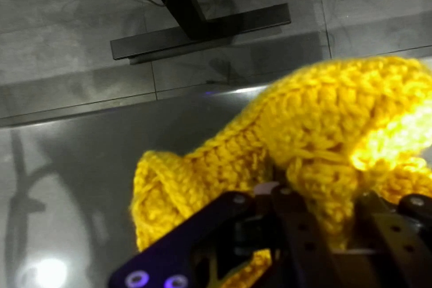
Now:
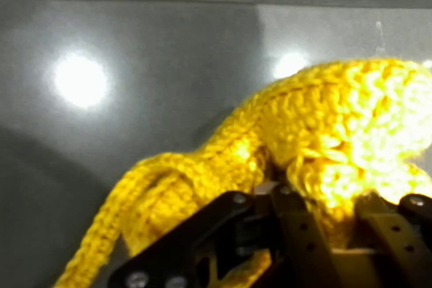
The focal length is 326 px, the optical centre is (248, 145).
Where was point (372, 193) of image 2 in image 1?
moved
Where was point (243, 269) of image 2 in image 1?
moved
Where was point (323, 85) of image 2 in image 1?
moved
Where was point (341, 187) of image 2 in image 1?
moved
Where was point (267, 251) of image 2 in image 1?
moved
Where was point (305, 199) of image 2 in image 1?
moved
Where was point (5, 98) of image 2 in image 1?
hidden
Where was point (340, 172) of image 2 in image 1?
moved
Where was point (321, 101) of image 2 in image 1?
moved
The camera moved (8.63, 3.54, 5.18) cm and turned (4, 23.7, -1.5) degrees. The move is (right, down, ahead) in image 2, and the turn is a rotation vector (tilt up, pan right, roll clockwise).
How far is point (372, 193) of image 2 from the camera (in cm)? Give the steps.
Same point in image 1: it moved, so can't triangulate
Depth by eye ≈ 12.7 cm
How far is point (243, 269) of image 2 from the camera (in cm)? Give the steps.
Same point in image 1: it moved, so can't triangulate
Depth by eye ≈ 12.4 cm
